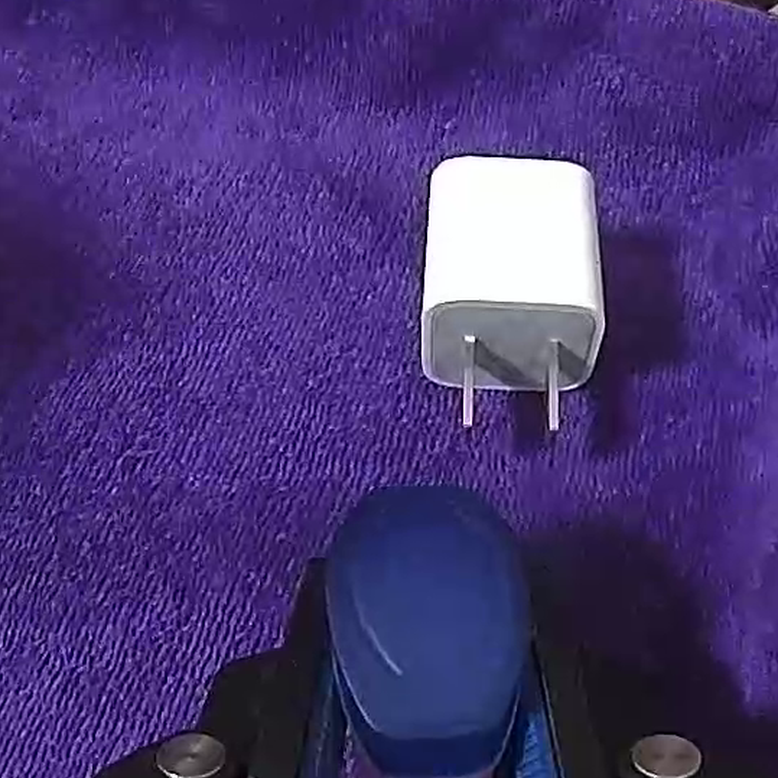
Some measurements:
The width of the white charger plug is 0.026 metres.
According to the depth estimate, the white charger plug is 0.127 metres from the camera.
